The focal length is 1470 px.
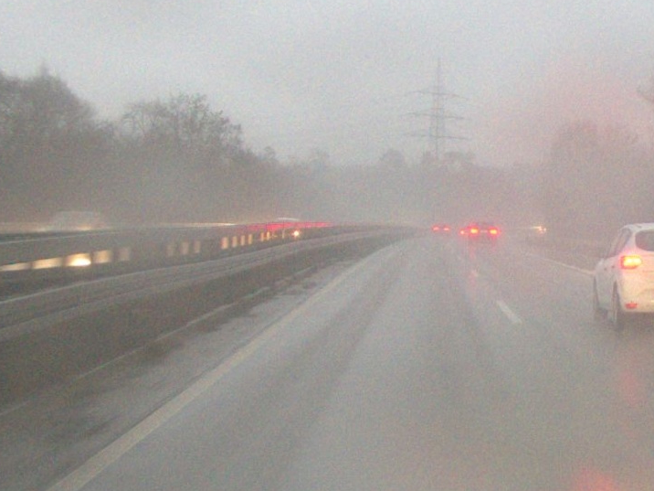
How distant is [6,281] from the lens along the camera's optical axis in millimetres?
12771

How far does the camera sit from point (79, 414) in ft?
38.0

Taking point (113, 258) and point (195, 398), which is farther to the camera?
point (113, 258)

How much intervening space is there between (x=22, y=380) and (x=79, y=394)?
3.12 ft

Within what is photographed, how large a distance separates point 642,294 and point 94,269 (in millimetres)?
7130

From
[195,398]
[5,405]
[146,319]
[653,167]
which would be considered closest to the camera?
[5,405]

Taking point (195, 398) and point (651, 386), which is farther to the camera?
point (651, 386)

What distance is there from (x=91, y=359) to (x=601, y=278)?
792 centimetres

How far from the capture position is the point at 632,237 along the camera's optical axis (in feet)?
63.5

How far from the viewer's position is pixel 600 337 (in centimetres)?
1923

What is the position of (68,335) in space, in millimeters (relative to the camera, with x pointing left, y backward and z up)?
(2627, -15438, -863)

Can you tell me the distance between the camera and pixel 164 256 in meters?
23.4

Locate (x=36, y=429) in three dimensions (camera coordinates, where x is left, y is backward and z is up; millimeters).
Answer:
(2050, -10812, -1242)

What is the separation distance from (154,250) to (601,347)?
636 cm

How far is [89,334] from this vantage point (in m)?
15.5

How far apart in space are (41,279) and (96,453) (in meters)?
7.38

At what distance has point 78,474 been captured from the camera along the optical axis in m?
8.99

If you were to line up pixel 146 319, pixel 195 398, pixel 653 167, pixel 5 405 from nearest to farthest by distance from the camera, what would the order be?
pixel 5 405 → pixel 195 398 → pixel 146 319 → pixel 653 167

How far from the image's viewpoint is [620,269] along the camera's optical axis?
20.7 metres

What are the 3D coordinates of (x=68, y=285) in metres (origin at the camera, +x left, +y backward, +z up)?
(2.64, -15.51, -0.39)

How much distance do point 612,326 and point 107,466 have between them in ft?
37.1

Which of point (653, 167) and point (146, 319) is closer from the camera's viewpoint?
point (146, 319)

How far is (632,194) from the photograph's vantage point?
63.0 ft
